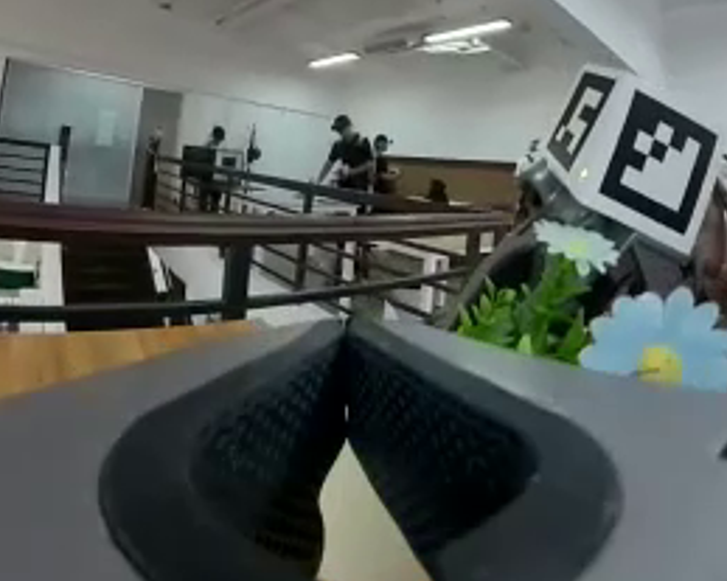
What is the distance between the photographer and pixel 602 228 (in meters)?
0.19

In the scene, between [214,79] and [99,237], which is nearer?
[99,237]

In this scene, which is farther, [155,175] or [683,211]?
[155,175]

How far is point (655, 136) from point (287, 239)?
41.27 inches

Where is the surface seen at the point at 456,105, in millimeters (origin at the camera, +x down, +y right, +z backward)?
(-2531, 1357, -5510)

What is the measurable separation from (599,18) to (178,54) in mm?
5726

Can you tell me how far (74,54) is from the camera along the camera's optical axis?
14.859 ft

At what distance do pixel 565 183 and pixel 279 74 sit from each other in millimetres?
6605

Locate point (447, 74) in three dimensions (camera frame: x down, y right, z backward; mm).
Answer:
(-3023, 1274, -5477)

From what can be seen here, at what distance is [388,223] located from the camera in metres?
1.42

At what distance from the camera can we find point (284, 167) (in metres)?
6.20

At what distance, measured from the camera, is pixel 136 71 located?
5117mm

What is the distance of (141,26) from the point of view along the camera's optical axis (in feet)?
15.90

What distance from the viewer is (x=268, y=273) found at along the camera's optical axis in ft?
12.05

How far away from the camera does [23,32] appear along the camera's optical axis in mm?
3999

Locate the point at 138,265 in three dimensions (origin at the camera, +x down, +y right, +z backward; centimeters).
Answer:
(-19.0, -304.9, -551.5)

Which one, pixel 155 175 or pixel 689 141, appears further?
pixel 155 175

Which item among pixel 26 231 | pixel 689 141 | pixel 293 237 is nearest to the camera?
pixel 689 141

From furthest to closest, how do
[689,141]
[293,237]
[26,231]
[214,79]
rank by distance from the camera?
[214,79], [293,237], [26,231], [689,141]

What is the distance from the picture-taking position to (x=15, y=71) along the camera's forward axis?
14.111 feet

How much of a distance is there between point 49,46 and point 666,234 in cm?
682.9

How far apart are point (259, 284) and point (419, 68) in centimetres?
417.0

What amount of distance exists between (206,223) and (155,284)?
5.05 metres
